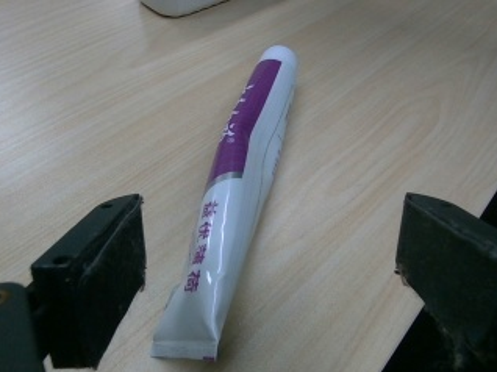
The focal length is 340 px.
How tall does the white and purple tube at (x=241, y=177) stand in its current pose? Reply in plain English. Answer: I'd say 3.0cm.
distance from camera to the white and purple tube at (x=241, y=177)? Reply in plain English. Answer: 15.1cm or so.
